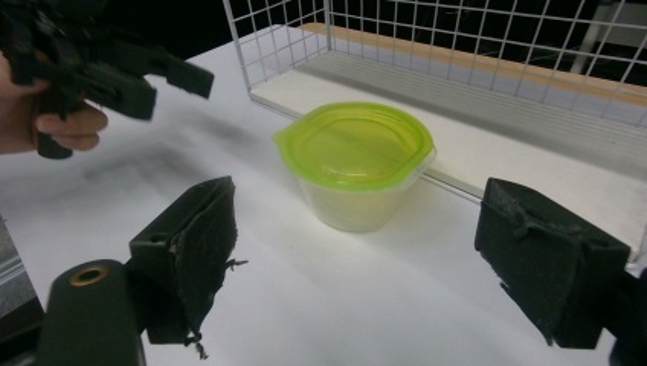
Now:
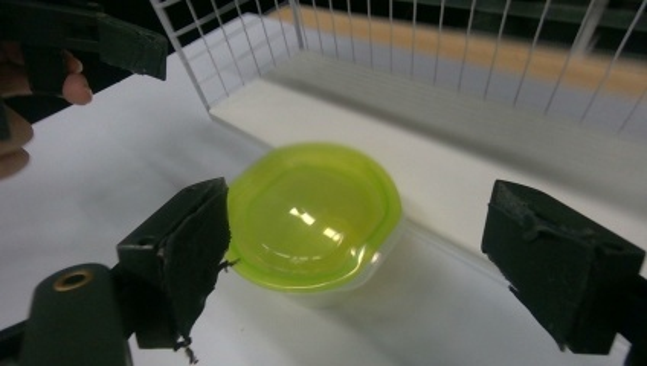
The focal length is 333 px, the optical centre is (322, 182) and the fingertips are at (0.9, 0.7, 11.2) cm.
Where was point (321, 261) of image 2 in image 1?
[366, 176]
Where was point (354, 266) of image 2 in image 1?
[397, 176]
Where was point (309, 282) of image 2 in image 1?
[356, 189]
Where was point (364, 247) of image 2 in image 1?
[401, 168]
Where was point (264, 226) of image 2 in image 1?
[318, 155]
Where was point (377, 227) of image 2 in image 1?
[412, 157]
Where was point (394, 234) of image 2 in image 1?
[426, 161]
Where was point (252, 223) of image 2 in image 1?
[308, 152]
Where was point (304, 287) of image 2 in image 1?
[353, 192]
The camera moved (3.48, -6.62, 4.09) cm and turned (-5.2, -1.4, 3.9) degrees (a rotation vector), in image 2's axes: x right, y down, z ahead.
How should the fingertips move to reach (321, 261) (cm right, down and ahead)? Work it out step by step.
In image 1: (366, 176)
Lens distortion: small
Corrected for the turn = (366, 176) rotated by (5.2, 1.4, -3.9) degrees = (373, 142)
Parallax in y = 142 - 261 = -119 px
Pixels from centre = 142 - 182 = -40 px
Depth = (focal length * move down - pixels from centre * move ahead) / parallax = (333 * (-6.62) - (-40) * 4.09) / (-119) = (-2204.46 - (-163.6)) / (-119) = -2040.86 / (-119) = 17.2 cm
Right of the camera = (x - centre x) * depth / focal length = (321 - 322) * 17.2 / 333 = -0.1 cm
Down from the camera = (y - centre y) * depth / focal length = (261 - 182) * 17.2 / 333 = 4.1 cm
Offset = (right, down, depth) - fingertips = (-0.1, 4.1, 17.2) - (0.9, 0.7, 11.2) = (-1.0, 3.4, 6.0) cm
Between the fingers? no
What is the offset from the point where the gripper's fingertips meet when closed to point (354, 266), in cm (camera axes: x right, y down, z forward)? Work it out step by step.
In image 1: (397, 176)
Lens distortion: small
Corrected for the turn = (397, 176) rotated by (5.2, 1.4, -3.9) degrees = (404, 140)
Parallax in y = 140 - 266 = -126 px
Pixels from centre = 140 - 182 = -42 px
Depth = (focal length * move down - pixels from centre * move ahead) / parallax = (333 * (-6.62) - (-42) * 4.09) / (-126) = (-2204.46 - (-171.78)) / (-126) = -2032.68 / (-126) = 16.1 cm
Right of the camera = (x - centre x) * depth / focal length = (354 - 322) * 16.1 / 333 = 1.5 cm
Down from the camera = (y - centre y) * depth / focal length = (266 - 182) * 16.1 / 333 = 4.1 cm
Offset = (right, down, depth) - fingertips = (1.5, 4.1, 16.1) - (0.9, 0.7, 11.2) = (0.6, 3.4, 4.9) cm
Between the fingers? no
